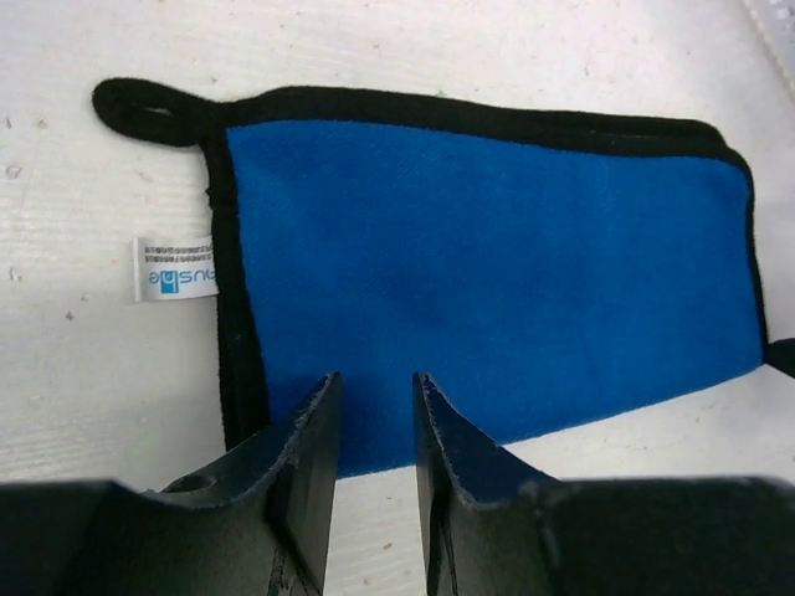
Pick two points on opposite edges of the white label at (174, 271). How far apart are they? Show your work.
True size ≈ 1.9 cm
Edge pixels: (173, 244), (176, 300)
Size in the image = √((176 - 173)² + (300 - 244)²) = 56 px
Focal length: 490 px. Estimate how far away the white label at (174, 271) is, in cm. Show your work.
Distance from the camera = focal length · true size / size in the image = 490 · 1.9 / 56 = 16.6 cm
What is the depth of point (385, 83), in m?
0.191
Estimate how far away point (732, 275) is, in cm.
27.3
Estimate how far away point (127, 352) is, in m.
0.155
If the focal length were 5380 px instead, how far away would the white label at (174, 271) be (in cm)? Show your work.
Distance from the camera = focal length · true size / size in the image = 5380 · 1.9 / 56 = 182.5 cm
